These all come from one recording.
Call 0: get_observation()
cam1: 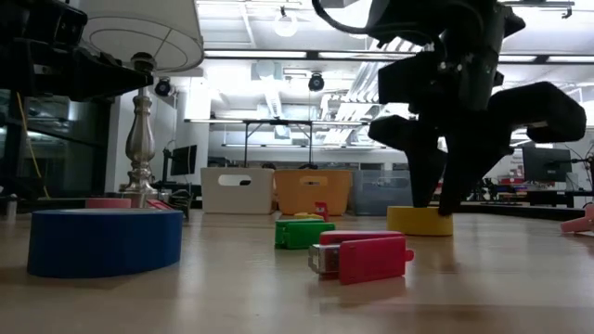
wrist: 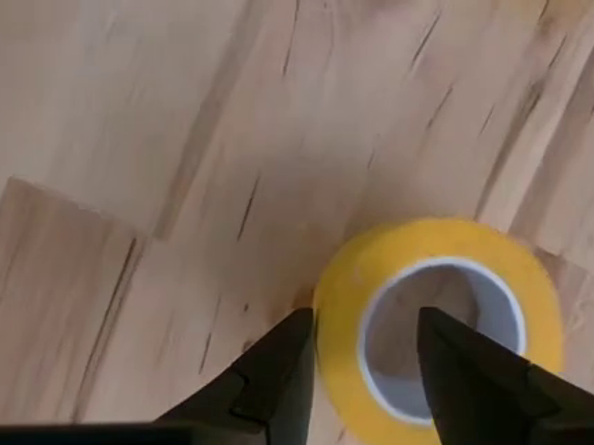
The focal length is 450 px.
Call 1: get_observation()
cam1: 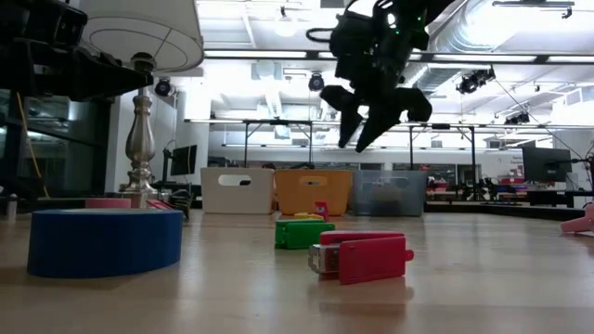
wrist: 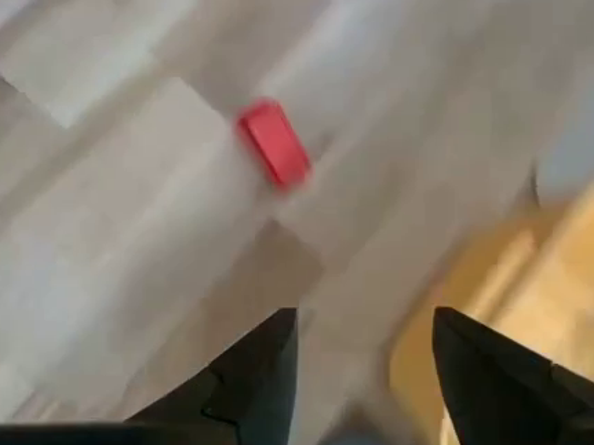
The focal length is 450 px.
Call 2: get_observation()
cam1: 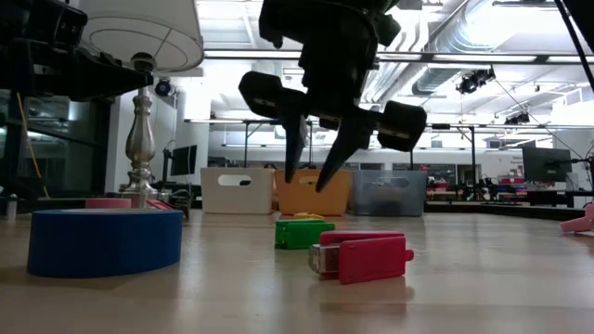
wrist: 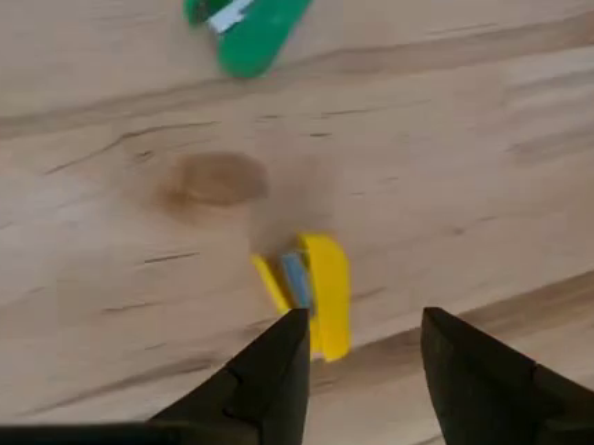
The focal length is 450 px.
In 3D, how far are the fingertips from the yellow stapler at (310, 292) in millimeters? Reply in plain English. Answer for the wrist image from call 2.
Straight-line range from the fingertips to the yellow stapler at (310, 292): 34 millimetres.

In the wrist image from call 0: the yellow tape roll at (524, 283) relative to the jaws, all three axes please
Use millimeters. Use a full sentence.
Measured from the fingertips in the gripper frame, the yellow tape roll at (524, 283) lies 38 millimetres to the right, 8 millimetres up and 5 millimetres forward.

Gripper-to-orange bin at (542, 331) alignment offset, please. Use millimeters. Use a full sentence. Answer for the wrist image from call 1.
Getting the TCP in line with the orange bin at (542, 331) takes 114 millimetres to the right and 81 millimetres down.

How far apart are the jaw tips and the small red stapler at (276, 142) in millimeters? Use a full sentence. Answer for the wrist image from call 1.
The separation between the fingertips and the small red stapler at (276, 142) measures 111 millimetres.

